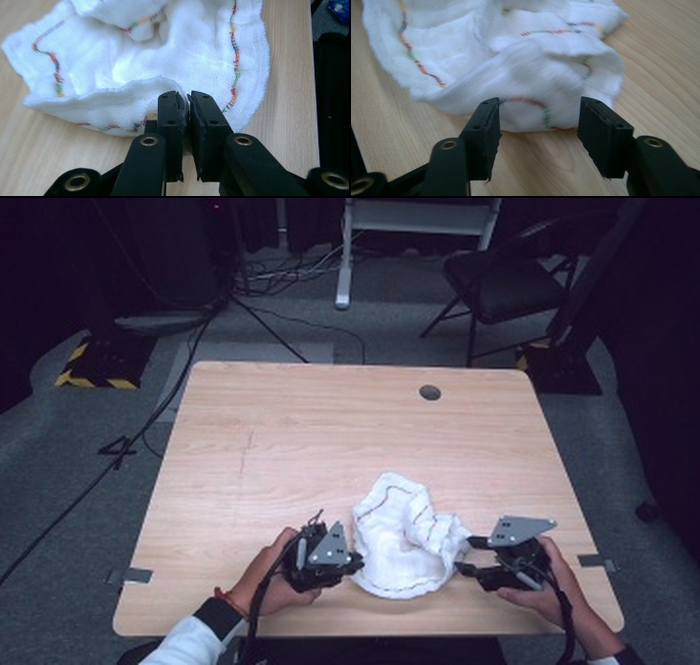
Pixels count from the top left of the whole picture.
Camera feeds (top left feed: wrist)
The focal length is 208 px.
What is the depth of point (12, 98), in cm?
18.5
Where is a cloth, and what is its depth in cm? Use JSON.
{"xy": [149, 57], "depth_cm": 18.6}
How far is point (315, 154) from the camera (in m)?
0.14
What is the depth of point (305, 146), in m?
0.15
